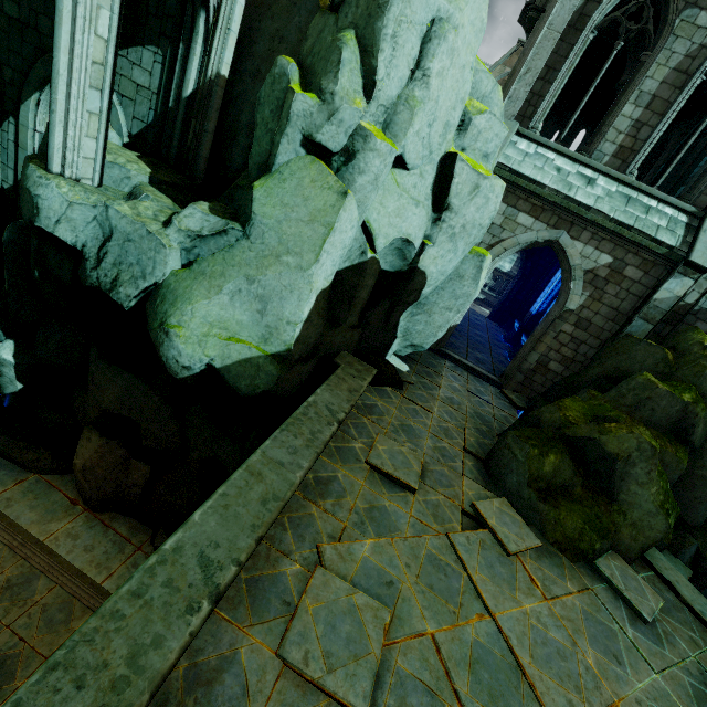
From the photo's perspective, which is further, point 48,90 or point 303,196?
point 48,90

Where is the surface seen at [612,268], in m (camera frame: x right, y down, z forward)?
(8.09, -2.64, 11.04)

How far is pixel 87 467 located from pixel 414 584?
9409mm

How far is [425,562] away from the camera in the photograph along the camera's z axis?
5.23 meters

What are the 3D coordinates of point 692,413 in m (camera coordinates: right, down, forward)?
(8.32, 1.48, 8.69)

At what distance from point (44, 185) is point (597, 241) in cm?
1409

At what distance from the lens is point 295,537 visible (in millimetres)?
4727

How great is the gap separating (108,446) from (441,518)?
343 inches

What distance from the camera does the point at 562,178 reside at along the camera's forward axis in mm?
10781

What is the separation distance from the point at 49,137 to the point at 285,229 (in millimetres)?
4852

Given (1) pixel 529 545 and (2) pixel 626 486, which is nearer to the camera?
(1) pixel 529 545

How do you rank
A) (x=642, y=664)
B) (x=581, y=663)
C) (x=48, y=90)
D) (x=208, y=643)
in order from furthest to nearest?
(x=48, y=90) → (x=642, y=664) → (x=581, y=663) → (x=208, y=643)

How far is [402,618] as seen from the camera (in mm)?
4371

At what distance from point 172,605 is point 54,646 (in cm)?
917

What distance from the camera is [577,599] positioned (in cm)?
584

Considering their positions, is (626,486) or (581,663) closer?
(581,663)

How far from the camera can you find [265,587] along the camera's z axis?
4039 mm

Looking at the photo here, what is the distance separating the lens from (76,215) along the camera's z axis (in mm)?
6941

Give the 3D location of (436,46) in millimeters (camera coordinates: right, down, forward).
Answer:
(1465, -5386, 6211)

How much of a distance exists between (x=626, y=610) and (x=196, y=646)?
699 cm

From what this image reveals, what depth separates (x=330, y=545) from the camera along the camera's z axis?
4.78 m

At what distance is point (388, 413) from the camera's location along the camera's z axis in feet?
27.3

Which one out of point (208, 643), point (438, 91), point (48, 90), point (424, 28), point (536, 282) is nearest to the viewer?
point (208, 643)
